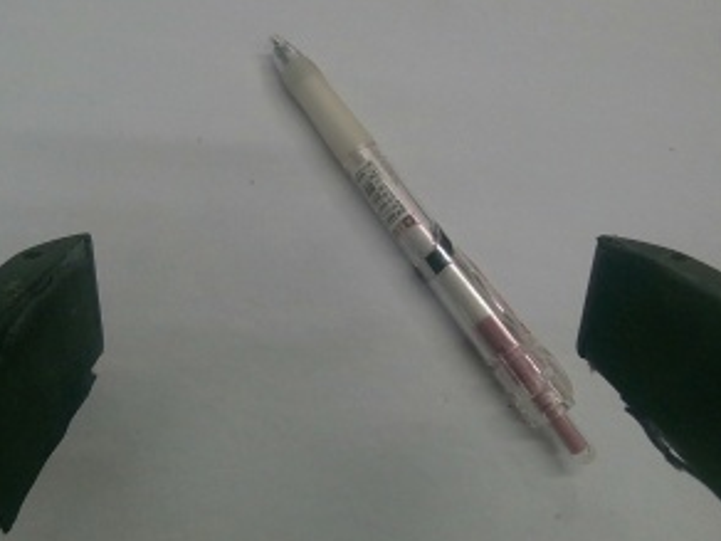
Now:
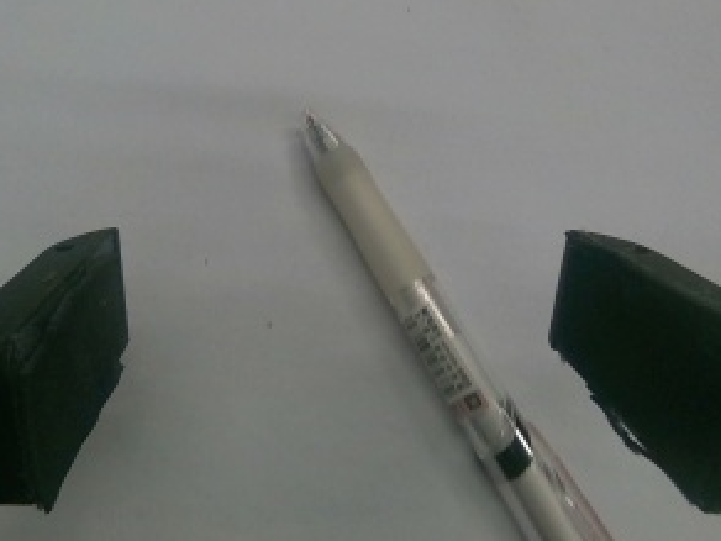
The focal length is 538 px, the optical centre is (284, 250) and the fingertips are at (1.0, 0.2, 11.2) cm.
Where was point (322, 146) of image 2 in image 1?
[284, 59]
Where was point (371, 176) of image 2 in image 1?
[326, 79]
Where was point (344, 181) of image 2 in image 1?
[303, 82]
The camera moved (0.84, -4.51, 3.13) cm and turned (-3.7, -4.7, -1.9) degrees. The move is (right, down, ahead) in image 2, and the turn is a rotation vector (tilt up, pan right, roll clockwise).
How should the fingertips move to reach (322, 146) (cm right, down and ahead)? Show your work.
Match in image 1: (284, 59)
Lens distortion: small
Corrected for the turn = (284, 59) rotated by (3.7, 4.7, 1.9) degrees = (336, 19)
Shift in y = 19 - 146 = -127 px
Pixels from centre = 19 - 250 = -231 px
Depth = (focal length × move down - pixels from centre × move ahead) / shift = (538 × (-4.51) - (-231) × 3.13) / (-127) = (-2426.38 - (-723.03)) / (-127) = -1703.35 / (-127) = 13.4 cm
Right of the camera = (x - centre x) × depth / focal length = (322 - 284) × 13.4 / 538 = 0.9 cm
Down from the camera = (y - centre y) × depth / focal length = (146 - 250) × 13.4 / 538 = -2.6 cm
Offset = (right, down, depth) - fingertips = (0.9, -2.6, 13.4) - (1.0, 0.2, 11.2) = (-0.1, -2.8, 2.2) cm
Is that point where the fingertips would close? no
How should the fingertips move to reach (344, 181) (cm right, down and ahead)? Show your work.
Match in image 1: (303, 82)
Lens distortion: small
Corrected for the turn = (303, 82) rotated by (3.7, 4.7, 1.9) degrees = (355, 43)
Shift in y = 43 - 181 = -138 px
Pixels from centre = 43 - 250 = -207 px
Depth = (focal length × move down - pixels from centre × move ahead) / shift = (538 × (-4.51) - (-207) × 3.13) / (-138) = (-2426.38 - (-647.91)) / (-138) = -1778.47 / (-138) = 12.9 cm
Right of the camera = (x - centre x) × depth / focal length = (344 - 284) × 12.9 / 538 = 1.4 cm
Down from the camera = (y - centre y) × depth / focal length = (181 - 250) × 12.9 / 538 = -1.7 cm
Offset = (right, down, depth) - fingertips = (1.4, -1.7, 12.9) - (1.0, 0.2, 11.2) = (0.4, -1.9, 1.7) cm
Is that point where the fingertips would close? no
